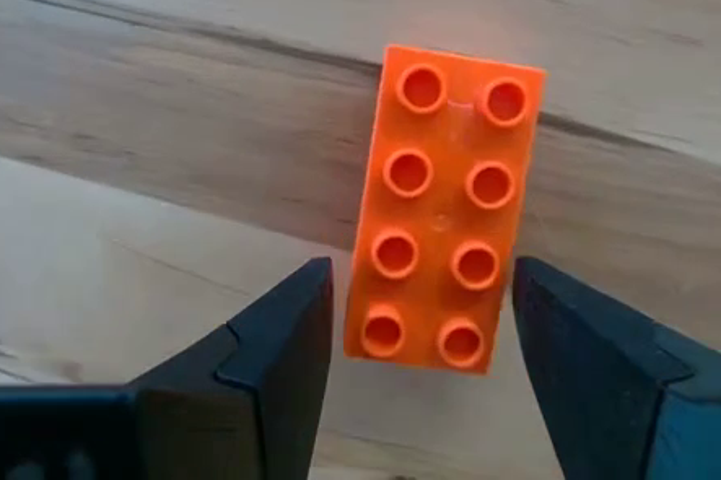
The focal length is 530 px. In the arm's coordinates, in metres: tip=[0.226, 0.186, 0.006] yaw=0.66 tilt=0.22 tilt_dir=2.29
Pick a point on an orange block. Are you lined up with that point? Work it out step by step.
Orange block: at (443, 204)
Spot straight below the gripper: (429, 277)
Gap right in the picture ~ 0.002 m
Gap up in the picture ~ 0.016 m
Picture right, in the arm's axes = (cos(yaw), sin(yaw)) = (cos(0.66), sin(0.66)) = (0.790, 0.613)
Picture up, in the arm's axes = (-sin(yaw), cos(yaw)) = (-0.613, 0.790)
Move = gap right * picture right + gap up * picture up = 0.002 * (0.790, 0.613) + 0.016 * (-0.613, 0.790) = (-0.008, 0.014) m
Target = tip + move = (0.226, 0.186) + (-0.008, 0.014) = (0.218, 0.200) m
Distance to move = sqrt((-0.008)**2 + 0.014**2) = 0.016 m
Lined up (within 0.02 m)? 0.016 < 0.02, so yes
